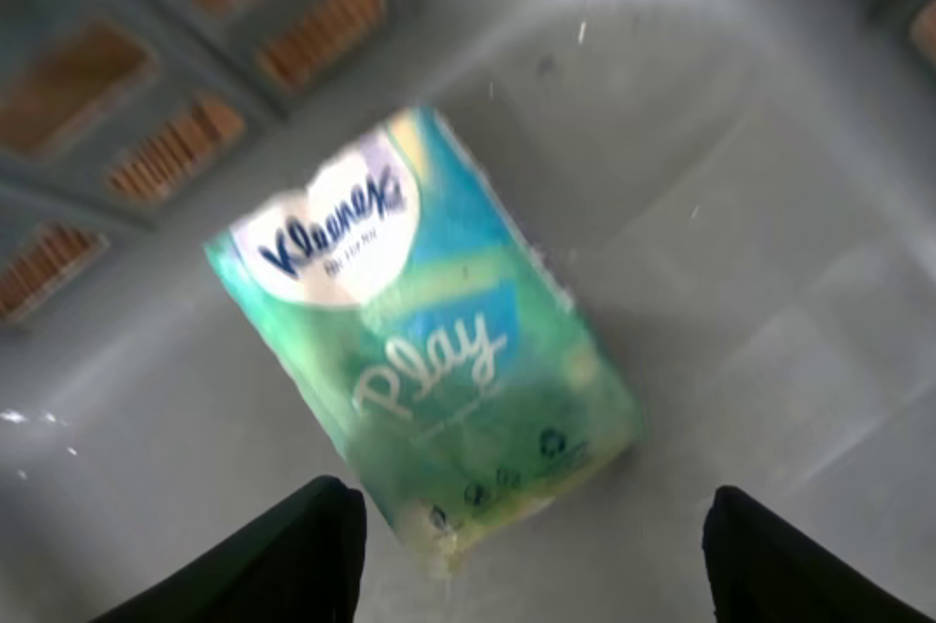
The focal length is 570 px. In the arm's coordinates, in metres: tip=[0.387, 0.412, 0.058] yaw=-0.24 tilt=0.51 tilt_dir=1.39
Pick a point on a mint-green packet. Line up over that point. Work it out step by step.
Mint-green packet: at (406, 306)
Where the gripper would land: (525, 503)
Offset right in the image ≈ -0.021 m
Offset up in the image ≈ 0.035 m
Image right, in the arm's axes = (cos(yaw), sin(yaw)) = (cos(-0.24), sin(-0.24)) = (0.971, -0.238)
Image up, in the arm's axes = (-sin(yaw), cos(yaw)) = (0.238, 0.971)
Move = offset right · image right + offset up · image up = -0.021 · (0.971, -0.238) + 0.035 · (0.238, 0.971) = (-0.012, 0.039) m
New position = tip + move = (0.387, 0.412) + (-0.012, 0.039) = (0.375, 0.451) m
Distance to move = √((-0.012)² + 0.039²) = 0.041 m
Already lined up (within 0.02 m)? 0.041 ≥ 0.02, so no
